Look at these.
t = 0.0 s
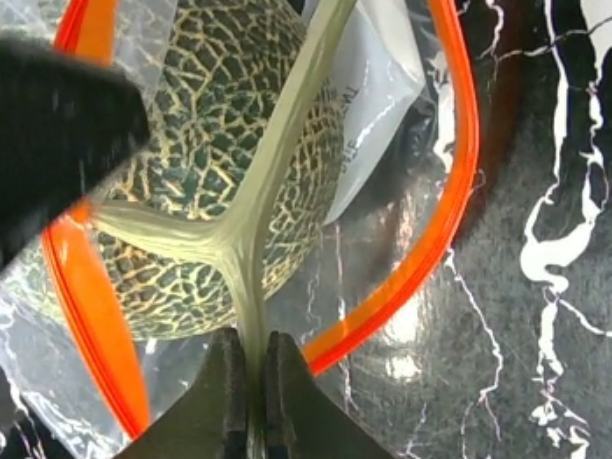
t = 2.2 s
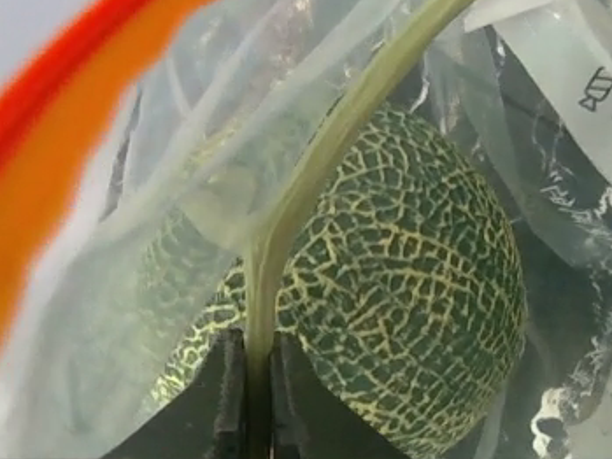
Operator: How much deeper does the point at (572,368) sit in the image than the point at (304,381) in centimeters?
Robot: about 24.5 centimeters
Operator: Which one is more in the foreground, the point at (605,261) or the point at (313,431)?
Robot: the point at (313,431)
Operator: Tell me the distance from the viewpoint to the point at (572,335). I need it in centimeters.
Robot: about 35.9 centimeters
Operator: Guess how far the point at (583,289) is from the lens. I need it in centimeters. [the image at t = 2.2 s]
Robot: about 35.9 centimeters
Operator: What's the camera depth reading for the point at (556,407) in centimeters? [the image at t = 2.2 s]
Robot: about 35.7 centimeters
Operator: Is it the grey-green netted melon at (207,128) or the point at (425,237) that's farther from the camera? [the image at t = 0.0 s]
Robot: the point at (425,237)
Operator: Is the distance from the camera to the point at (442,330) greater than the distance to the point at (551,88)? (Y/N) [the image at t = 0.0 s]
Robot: Y
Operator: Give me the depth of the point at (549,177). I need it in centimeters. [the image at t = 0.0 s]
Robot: about 22.3 centimeters
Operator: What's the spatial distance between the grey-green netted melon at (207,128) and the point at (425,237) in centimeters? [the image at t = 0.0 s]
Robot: about 9.3 centimeters
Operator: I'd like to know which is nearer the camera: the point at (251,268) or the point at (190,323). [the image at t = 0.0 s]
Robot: the point at (251,268)
